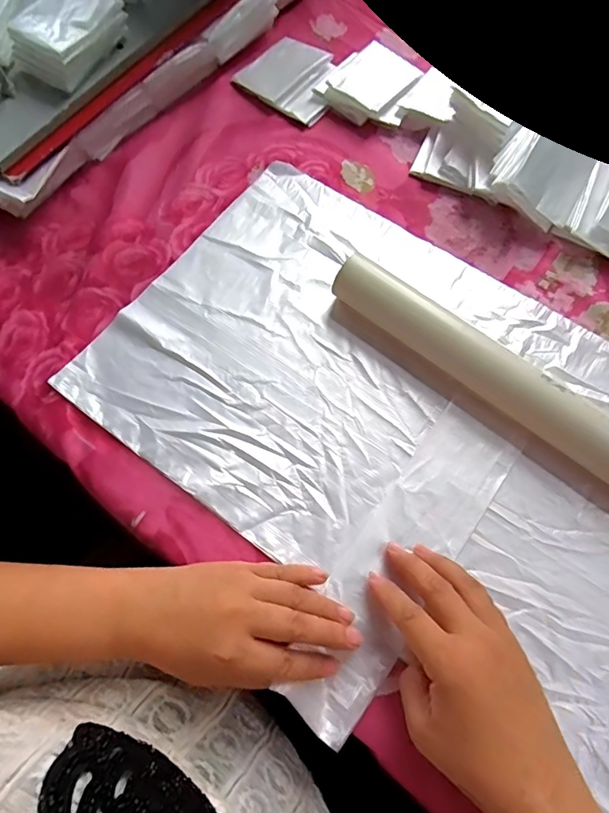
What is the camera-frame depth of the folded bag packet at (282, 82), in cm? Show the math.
Edge pixels: (239, 70), (323, 115)
True span parallel to the image plane: about 9.5 cm
Span in the image = sqrt((323 - 239)^2 + (115 - 70)^2) = 95 px
Focal length: about 470 px
Distance from the camera = focal length * true span / span in the image = 470 * 9.5 / 95 = 47.0 cm
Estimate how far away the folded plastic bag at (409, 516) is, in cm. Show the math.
Edge pixels: (478, 424), (305, 720)
True span parallel to the image plane: about 23.4 cm
Span in the image = sqrt((478 - 305)^2 + (720 - 424)^2) = 343 px
Distance from the camera = focal length * true span / span in the image = 470 * 23.4 / 343 = 32.1 cm
